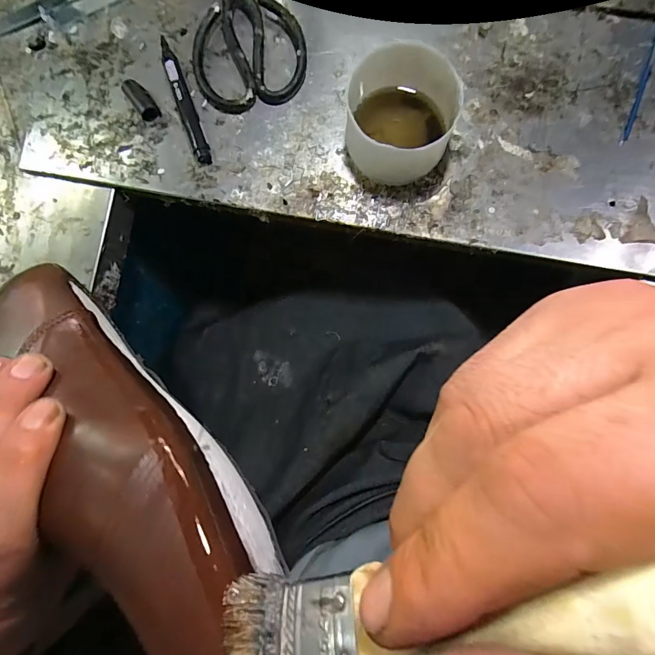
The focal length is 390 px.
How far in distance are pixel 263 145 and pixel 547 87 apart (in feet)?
0.887

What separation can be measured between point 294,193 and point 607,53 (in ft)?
1.044

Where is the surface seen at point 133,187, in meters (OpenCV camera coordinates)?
(-0.188, -0.136, 0.378)

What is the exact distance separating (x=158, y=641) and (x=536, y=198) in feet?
1.327

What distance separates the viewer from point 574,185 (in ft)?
1.175

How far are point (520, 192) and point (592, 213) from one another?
0.220ft

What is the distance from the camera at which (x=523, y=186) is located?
1.183 feet

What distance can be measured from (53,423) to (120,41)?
409mm

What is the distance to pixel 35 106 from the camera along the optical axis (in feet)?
1.272

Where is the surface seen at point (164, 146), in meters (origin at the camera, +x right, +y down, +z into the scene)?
(-0.159, -0.176, 0.379)

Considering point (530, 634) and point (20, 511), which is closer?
point (530, 634)

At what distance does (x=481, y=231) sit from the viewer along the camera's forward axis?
1.177 ft

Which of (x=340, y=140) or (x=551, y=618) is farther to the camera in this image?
(x=340, y=140)

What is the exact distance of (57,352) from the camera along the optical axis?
187 millimetres

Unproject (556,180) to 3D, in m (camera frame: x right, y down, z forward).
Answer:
(0.210, -0.135, 0.359)

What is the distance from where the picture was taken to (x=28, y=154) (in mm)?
386

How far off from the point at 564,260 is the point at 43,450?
39.9 cm

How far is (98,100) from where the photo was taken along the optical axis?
1.257 ft

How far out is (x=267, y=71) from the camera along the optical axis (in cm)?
38.0

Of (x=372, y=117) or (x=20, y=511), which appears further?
(x=372, y=117)

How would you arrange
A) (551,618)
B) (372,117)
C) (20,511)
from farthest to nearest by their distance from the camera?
(372,117) > (20,511) > (551,618)

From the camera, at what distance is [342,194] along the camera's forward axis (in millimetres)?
366

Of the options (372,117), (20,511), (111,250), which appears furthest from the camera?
(111,250)
